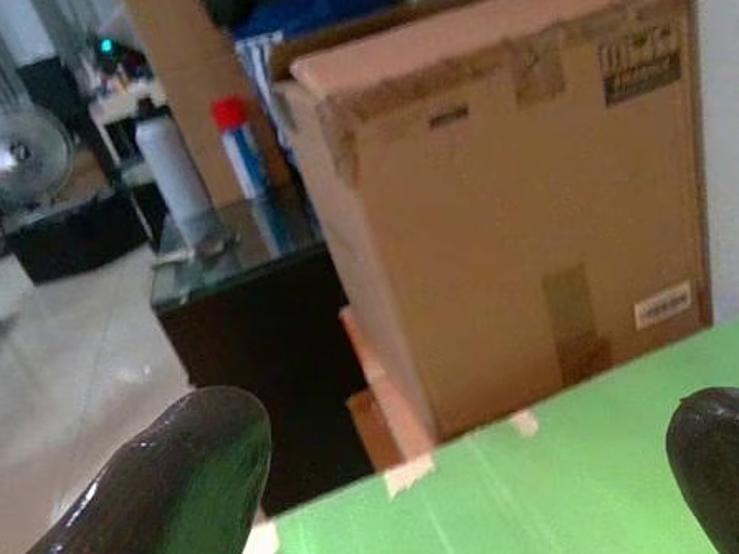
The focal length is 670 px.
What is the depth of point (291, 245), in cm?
99.6
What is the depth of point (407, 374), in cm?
65.6
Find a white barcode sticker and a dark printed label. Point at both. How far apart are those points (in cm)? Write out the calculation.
White barcode sticker: pixel (668, 303), depth ≈ 67.7 cm
Dark printed label: pixel (638, 60), depth ≈ 56.0 cm
Offset across the image ≈ 20.6 cm
Depth offset = 67.7 - 56.0 = 11.7 cm
Distance = sqrt(offset across the image^2 + depth offset^2) = sqrt(20.6^2 + 11.7^2) = 23.7 cm
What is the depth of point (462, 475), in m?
0.574
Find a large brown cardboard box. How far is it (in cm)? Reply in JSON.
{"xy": [495, 134], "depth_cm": 54.5}
